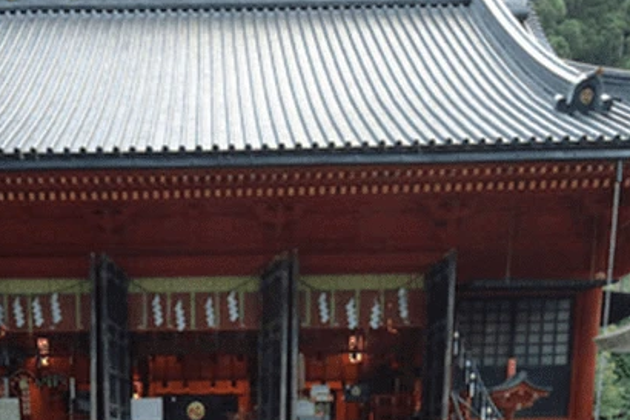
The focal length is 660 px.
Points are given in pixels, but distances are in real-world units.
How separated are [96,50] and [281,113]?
14.3ft

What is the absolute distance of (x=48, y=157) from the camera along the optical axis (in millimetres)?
7830

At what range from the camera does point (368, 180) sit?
28.4ft

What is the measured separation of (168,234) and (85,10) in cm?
595

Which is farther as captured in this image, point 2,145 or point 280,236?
point 280,236

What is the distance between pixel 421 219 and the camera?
10158 millimetres

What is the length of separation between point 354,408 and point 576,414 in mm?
4465

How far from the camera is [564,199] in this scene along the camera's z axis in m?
10.0

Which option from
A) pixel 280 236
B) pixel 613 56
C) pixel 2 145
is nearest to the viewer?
pixel 2 145

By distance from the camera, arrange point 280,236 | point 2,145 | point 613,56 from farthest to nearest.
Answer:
1. point 613,56
2. point 280,236
3. point 2,145

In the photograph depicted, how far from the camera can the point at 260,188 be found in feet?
28.2

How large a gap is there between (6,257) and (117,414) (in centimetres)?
291

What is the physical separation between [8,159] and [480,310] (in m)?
7.20

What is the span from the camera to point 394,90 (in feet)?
36.0

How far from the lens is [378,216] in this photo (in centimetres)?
1005

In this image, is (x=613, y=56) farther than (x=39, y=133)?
Yes

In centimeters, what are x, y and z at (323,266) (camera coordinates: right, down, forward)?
(9, 89, 1019)

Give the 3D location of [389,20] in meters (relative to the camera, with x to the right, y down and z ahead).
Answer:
(1.36, -3.66, 13.64)

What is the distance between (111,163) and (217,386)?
25.7 ft

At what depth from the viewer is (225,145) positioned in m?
8.47

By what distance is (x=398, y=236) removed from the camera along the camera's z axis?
10.3 meters

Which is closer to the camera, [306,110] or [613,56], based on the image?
[306,110]

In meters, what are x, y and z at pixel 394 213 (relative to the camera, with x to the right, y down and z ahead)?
(1.11, 0.07, 10.05)
